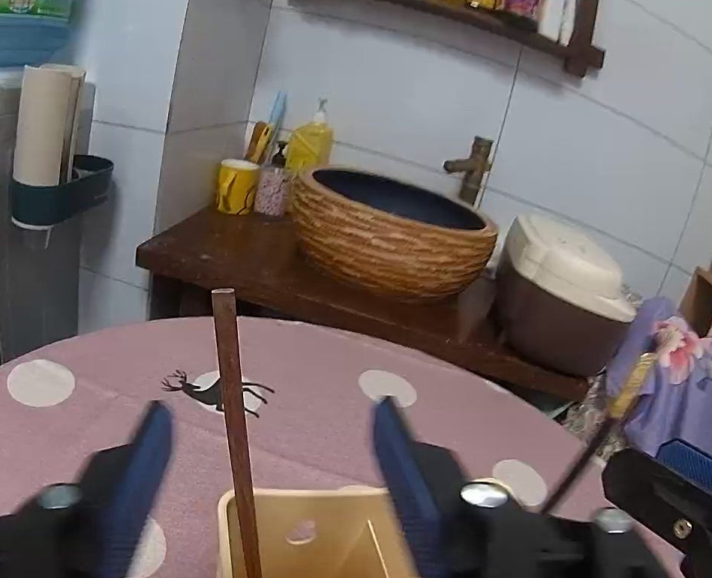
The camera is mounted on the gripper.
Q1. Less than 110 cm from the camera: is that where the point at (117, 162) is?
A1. yes

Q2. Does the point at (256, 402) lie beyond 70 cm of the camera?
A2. no

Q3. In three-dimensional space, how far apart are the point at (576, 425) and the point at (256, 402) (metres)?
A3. It's about 0.570 m.

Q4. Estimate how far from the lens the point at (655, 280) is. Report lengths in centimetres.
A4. Looks like 107.8 cm.

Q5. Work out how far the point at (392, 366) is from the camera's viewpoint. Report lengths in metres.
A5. About 0.581 m from the camera.

